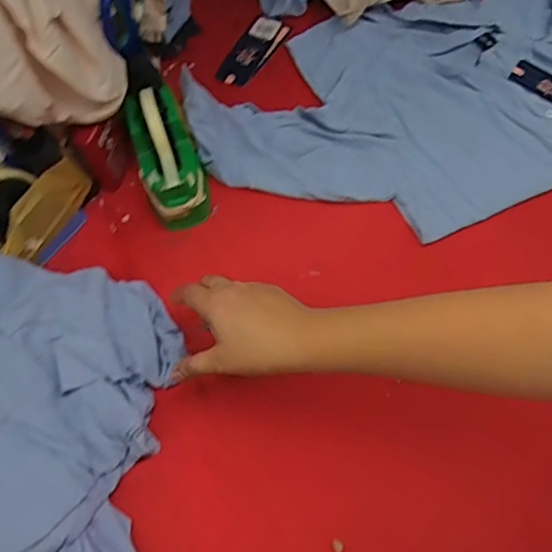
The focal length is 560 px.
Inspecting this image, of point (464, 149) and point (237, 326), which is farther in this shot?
point (464, 149)

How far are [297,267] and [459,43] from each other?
14.47 inches

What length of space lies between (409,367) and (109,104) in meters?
0.393

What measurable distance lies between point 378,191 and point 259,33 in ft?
0.932

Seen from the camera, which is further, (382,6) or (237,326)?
(382,6)

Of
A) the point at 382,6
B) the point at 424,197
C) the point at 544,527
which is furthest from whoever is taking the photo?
the point at 382,6

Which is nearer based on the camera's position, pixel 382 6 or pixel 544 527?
pixel 544 527

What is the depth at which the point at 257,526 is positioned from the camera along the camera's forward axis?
0.551 meters

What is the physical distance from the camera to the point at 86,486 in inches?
19.81

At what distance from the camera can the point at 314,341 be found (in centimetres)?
43.8

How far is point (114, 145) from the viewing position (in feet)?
2.090

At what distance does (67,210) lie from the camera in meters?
0.622

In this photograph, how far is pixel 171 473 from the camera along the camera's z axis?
558mm

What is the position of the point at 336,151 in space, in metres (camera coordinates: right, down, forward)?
(0.072, -0.148, 0.675)

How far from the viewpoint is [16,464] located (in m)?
0.495

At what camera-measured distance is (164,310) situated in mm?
605

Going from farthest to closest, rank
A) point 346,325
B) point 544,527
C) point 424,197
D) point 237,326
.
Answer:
point 424,197 → point 544,527 → point 237,326 → point 346,325

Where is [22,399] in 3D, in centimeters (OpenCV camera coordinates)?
(-23.6, 11.5, 51.9)

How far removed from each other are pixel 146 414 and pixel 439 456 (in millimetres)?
298

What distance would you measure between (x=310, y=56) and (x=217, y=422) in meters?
0.474

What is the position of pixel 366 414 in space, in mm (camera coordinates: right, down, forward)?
(94, 145, 585)

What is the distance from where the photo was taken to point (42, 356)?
54.0 cm

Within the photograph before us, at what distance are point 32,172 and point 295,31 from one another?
1.323 feet
